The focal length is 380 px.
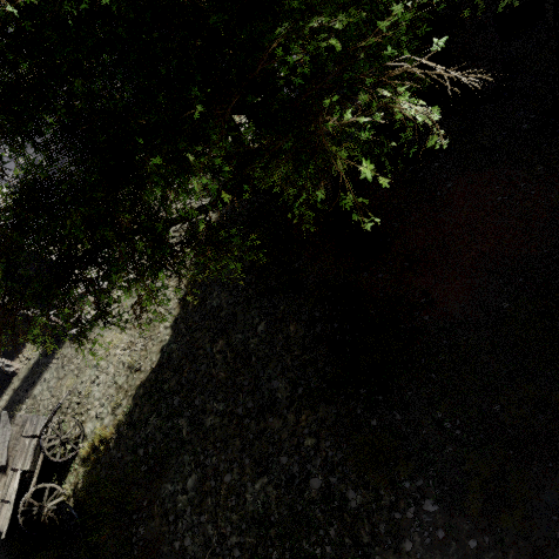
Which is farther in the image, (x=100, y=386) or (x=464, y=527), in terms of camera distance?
(x=100, y=386)

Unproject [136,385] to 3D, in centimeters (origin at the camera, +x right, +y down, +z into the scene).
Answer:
(-424, 317, 1073)

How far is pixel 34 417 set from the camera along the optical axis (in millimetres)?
10912

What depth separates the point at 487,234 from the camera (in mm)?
7877

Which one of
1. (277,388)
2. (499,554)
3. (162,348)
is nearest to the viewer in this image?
(499,554)

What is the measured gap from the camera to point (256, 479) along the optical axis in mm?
7436

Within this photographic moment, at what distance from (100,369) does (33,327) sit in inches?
299

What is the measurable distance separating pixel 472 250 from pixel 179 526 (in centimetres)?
848

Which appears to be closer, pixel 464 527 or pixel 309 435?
pixel 464 527

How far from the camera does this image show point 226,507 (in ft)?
24.4

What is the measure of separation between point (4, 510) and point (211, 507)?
6.78 meters

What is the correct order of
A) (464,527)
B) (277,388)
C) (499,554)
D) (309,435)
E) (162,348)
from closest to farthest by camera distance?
(499,554) < (464,527) < (309,435) < (277,388) < (162,348)

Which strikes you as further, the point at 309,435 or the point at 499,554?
the point at 309,435

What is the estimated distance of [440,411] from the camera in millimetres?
6458

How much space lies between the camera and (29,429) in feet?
35.4

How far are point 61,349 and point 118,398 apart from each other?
4727 mm

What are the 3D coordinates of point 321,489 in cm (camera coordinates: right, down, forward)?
(74, 387, 673)

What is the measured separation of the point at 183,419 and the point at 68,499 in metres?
4.21

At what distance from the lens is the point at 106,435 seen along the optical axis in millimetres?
10164

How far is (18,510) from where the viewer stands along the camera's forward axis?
8989 millimetres

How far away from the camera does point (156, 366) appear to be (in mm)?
10738

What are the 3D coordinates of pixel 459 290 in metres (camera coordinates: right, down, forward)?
(3.49, 0.26, 7.51)

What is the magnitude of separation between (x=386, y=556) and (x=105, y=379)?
9.42m
